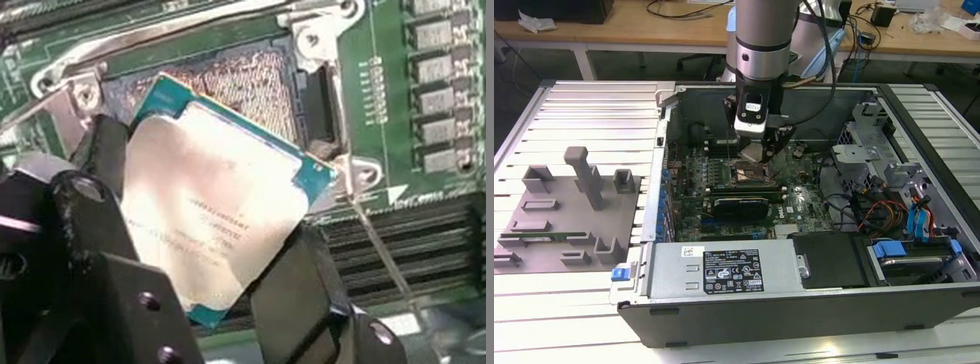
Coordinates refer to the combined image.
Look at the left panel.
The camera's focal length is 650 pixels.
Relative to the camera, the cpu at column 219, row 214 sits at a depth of 14.4 cm.
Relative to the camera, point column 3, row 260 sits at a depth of 10.3 cm.
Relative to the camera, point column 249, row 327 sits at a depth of 24.8 cm.
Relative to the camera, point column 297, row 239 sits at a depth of 14.9 cm.
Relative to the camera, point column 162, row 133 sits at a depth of 13.7 cm.
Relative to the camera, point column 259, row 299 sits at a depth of 15.1 cm.
